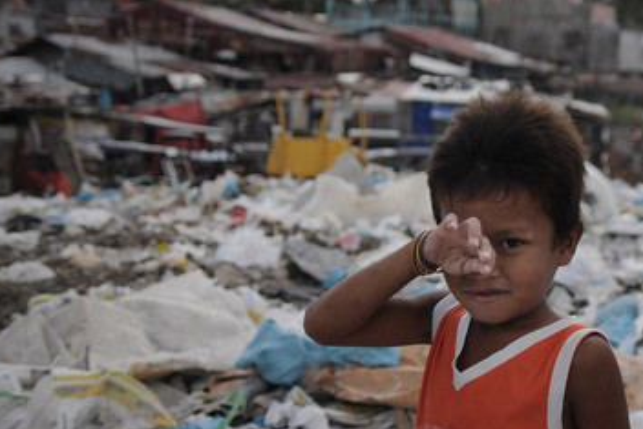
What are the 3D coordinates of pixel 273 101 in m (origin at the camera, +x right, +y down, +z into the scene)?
(-0.92, -2.32, 18.06)

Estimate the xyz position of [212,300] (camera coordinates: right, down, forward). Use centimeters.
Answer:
(-56, 46, 459)

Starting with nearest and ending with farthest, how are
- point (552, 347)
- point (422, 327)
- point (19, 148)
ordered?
1. point (552, 347)
2. point (422, 327)
3. point (19, 148)

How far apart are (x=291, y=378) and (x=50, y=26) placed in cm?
2741

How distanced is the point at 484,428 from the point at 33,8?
33.9 meters

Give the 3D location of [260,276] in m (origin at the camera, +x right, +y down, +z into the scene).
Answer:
(-0.40, 0.44, 5.95)

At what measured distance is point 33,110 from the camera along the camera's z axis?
1286cm

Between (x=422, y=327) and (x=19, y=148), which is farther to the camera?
(x=19, y=148)

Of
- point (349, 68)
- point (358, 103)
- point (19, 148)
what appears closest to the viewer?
point (19, 148)

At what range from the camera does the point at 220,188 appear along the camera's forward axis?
30.0 ft

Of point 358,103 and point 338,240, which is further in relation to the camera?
point 358,103

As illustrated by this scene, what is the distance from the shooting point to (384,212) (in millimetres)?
7853

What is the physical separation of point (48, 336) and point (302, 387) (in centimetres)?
126

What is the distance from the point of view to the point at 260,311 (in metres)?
4.68

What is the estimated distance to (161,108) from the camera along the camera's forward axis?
16644mm

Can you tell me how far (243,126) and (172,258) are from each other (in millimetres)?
10551

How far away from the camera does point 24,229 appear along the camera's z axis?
25.9 feet

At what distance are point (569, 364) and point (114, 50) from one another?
22.1 metres

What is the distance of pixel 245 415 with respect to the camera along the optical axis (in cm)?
350

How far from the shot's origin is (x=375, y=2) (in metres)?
31.2

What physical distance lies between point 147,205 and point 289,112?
300 inches

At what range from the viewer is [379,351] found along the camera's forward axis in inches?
142
